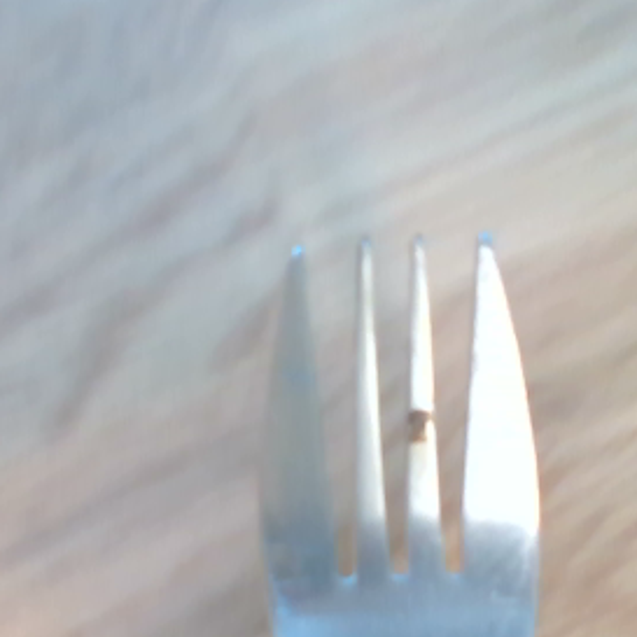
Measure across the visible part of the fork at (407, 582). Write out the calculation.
Actual size ≈ 2.7 cm
Edge pixels: (269, 582), (537, 582)
Size in pixels = 537 − 269 = 268 px
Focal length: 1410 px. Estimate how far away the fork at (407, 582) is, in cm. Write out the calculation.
Distance from the camera = focal length × actual size / size in pixels = 1410 × 2.7 / 268 = 14.2 cm
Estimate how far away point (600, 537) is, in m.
0.148
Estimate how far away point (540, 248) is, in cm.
14.9
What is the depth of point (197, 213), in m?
0.149
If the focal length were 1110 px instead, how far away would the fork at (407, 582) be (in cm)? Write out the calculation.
Distance from the camera = focal length × actual size / size in pixels = 1110 × 2.7 / 268 = 11.2 cm
